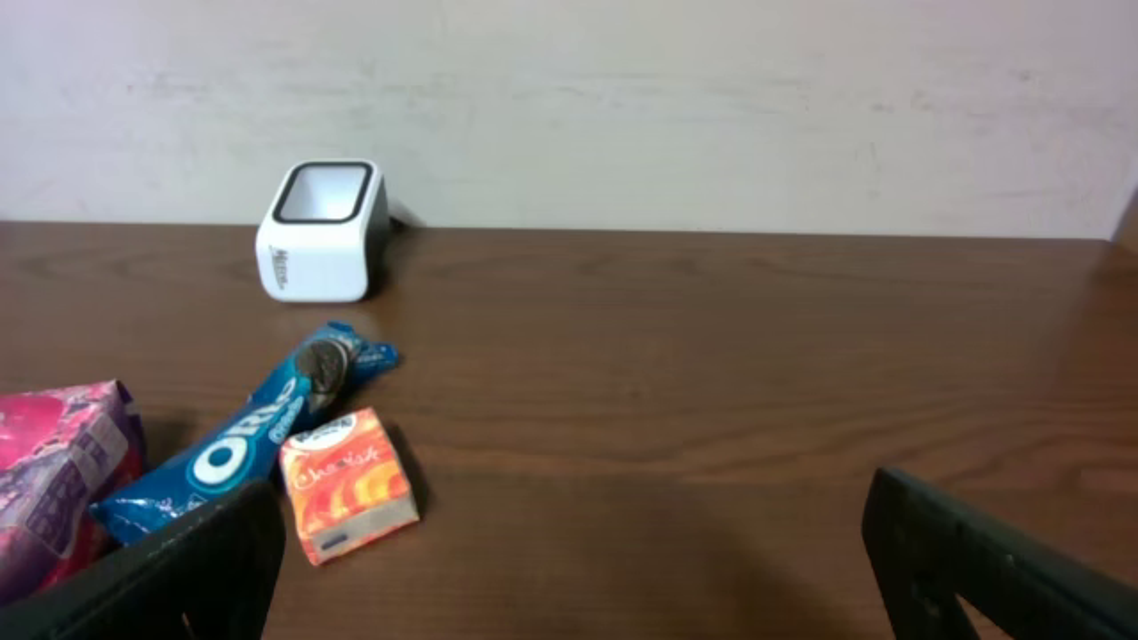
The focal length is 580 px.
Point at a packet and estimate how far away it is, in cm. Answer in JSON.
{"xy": [333, 361], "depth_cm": 35.5}
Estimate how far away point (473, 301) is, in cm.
48.2
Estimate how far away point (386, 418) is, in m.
0.357
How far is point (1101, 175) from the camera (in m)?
0.557
